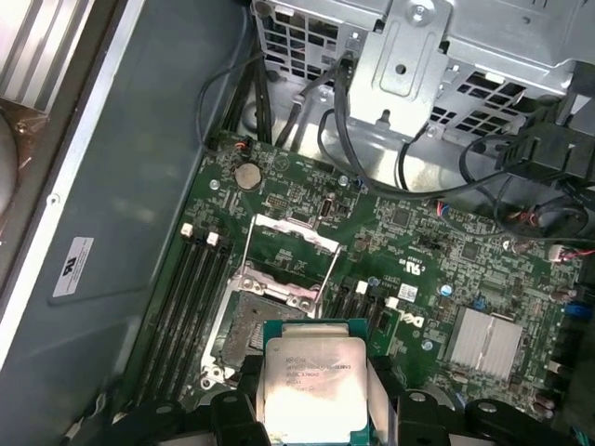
Tell me the distance from the viewpoint to the motherboard at (x=418, y=269). Answer in inches. Answer in JSON.
=> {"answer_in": 11.1}
How much distance separates the camera from the cpu cover at (x=319, y=240)? Answer in inches. Answer in JSON.
=> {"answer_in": 11.2}
Taking the surface at (x=127, y=427) as the closer one, how much farther is the surface at (x=171, y=366)? Answer in inches. Answer in JSON.
=> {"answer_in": 7.2}
